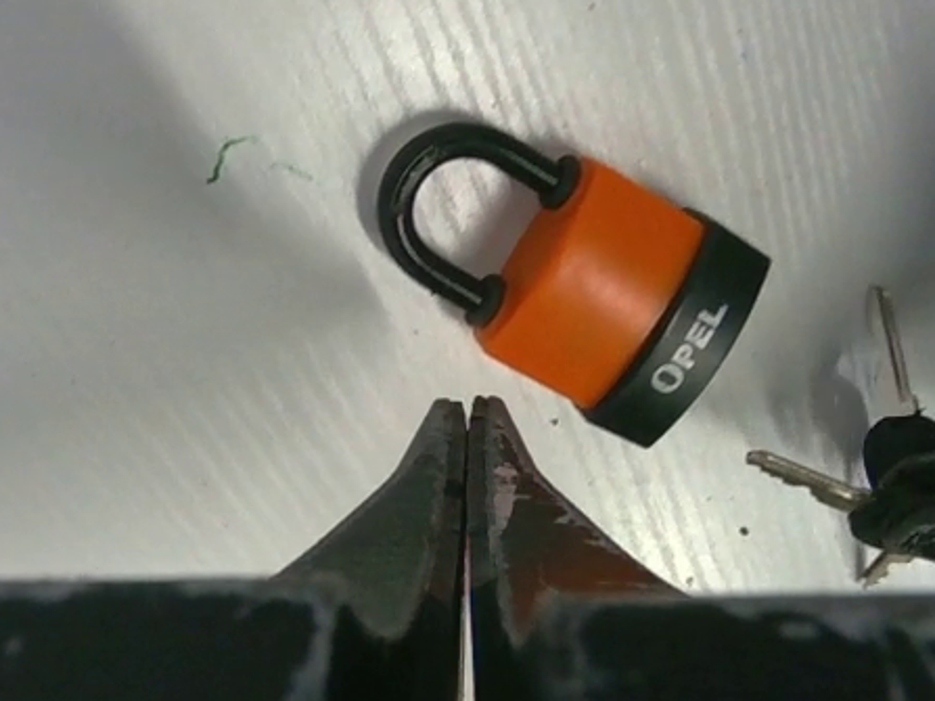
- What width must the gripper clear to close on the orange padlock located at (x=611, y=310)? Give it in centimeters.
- approx. 4.0 centimeters
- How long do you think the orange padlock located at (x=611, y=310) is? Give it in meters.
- approx. 0.072 meters
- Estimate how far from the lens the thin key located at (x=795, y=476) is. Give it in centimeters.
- approx. 22.0 centimeters
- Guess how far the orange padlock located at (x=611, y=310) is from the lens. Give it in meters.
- approx. 0.165 meters
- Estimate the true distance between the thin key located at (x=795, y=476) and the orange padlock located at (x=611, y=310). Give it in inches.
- approx. 3.4 inches
